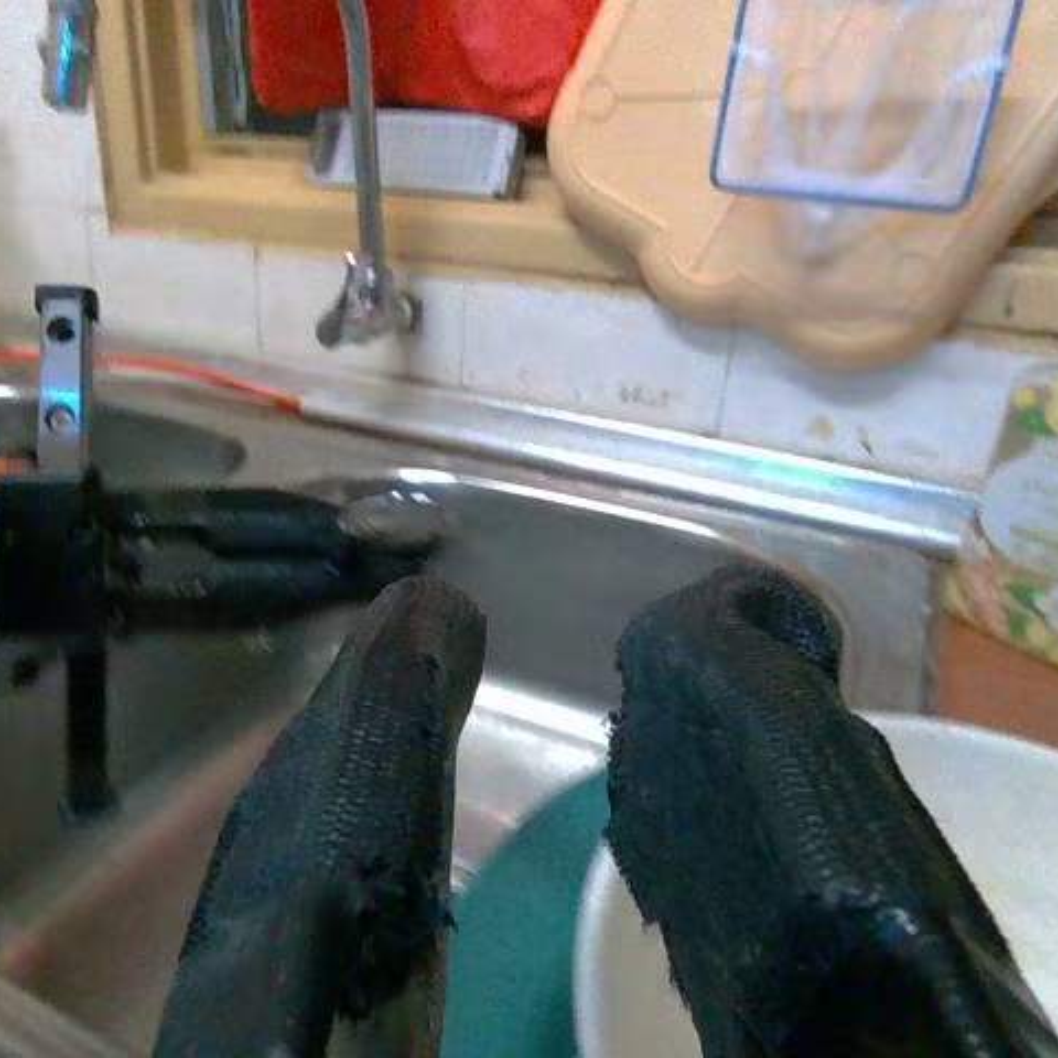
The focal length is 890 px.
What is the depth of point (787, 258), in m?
0.485
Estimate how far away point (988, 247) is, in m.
0.449
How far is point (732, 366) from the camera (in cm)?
53.6
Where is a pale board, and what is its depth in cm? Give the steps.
Position in the image: (878, 166)
Edges: (725, 83), (995, 108)
Size in pixels = √((995 − 725)² + (108 − 83)²) = 271 px
True size ≈ 12.3 cm
Depth = focal length × true size ÷ size in pixels = 890 × 12.3 ÷ 271 = 40.4 cm
